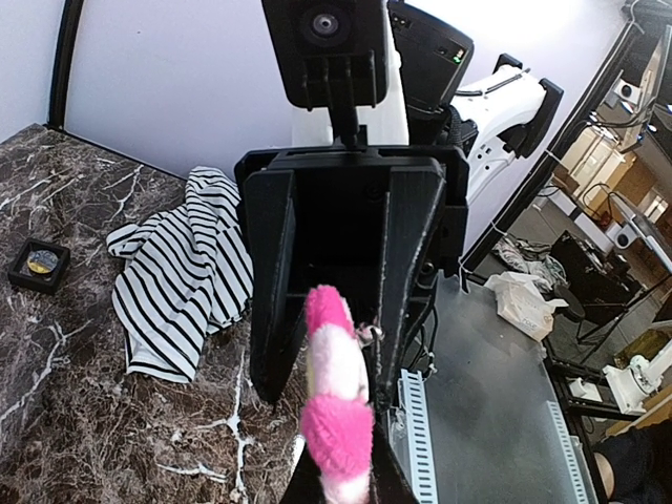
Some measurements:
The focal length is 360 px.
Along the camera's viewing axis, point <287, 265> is 118 mm out.
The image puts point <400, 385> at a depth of 499 mm.
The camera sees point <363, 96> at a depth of 114 mm.
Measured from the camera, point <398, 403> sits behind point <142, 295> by 70 mm.
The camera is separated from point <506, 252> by 3216 mm.
